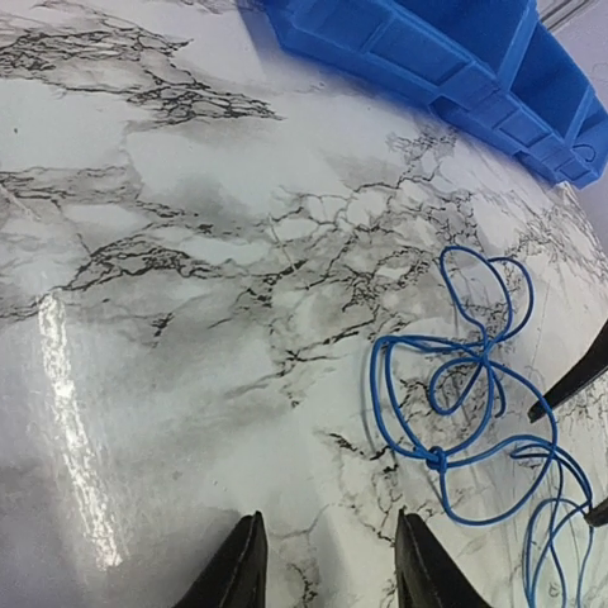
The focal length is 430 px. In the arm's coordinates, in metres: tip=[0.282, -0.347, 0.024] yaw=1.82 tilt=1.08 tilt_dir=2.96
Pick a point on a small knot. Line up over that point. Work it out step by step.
Small knot: at (436, 461)
Spot straight below the gripper: (294, 533)
Offset right in the picture ≈ 0.057 m
Offset up in the picture ≈ 0.025 m
Picture right, in the arm's axes = (cos(yaw), sin(yaw)) = (cos(1.82), sin(1.82)) = (-0.247, 0.969)
Picture up, in the arm's axes = (-sin(yaw), cos(yaw)) = (-0.969, -0.247)
Move = offset right × picture right + offset up × picture up = 0.057 × (-0.247, 0.969) + 0.025 × (-0.969, -0.247) = (-0.038, 0.049) m
Target = tip + move = (0.282, -0.347) + (-0.038, 0.049) = (0.244, -0.298) m
Length of the move = √((-0.038)² + 0.049²) = 0.062 m
Lined up before the move (within 0.02 m)? 0.062 ≥ 0.02, so no
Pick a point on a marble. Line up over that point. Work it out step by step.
Marble: at (176, 222)
Spot straight below the gripper: (294, 533)
Offset right in the picture ≈ -0.045 m
Offset up in the picture ≈ 0.085 m
Picture right, in the arm's axes = (cos(yaw), sin(yaw)) = (cos(1.82), sin(1.82)) = (-0.247, 0.969)
Picture up, in the arm's axes = (-sin(yaw), cos(yaw)) = (-0.969, -0.247)
Move = offset right × picture right + offset up × picture up = -0.045 × (-0.247, 0.969) + 0.085 × (-0.969, -0.247) = (-0.071, -0.065) m
Target = tip + move = (0.282, -0.347) + (-0.071, -0.065) = (0.211, -0.412) m
Length of the move = √((-0.071)² + (-0.065)²) = 0.096 m
Lined up before the move (within 0.02 m)? 0.096 ≥ 0.02, so no
